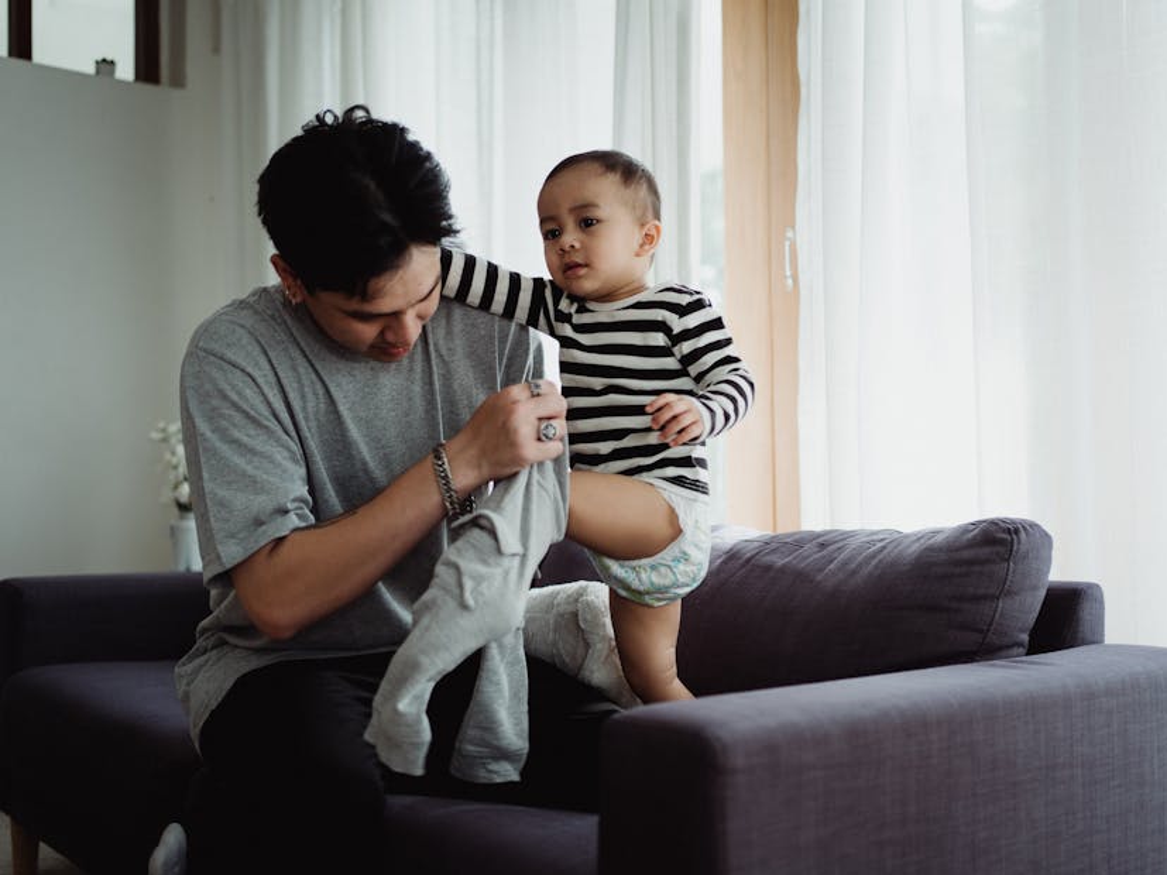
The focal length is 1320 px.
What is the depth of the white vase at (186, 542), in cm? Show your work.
Opposite edges: (182, 514), (191, 572)
Physical size ≈ 18.7 cm
Size in pixels = sqrt((191 - 182)^2 + (572 - 514)^2) = 59 px
Distance from the camera = focal length * physical size / size in pixels = 1320 * 18.7 / 59 = 418.4 cm
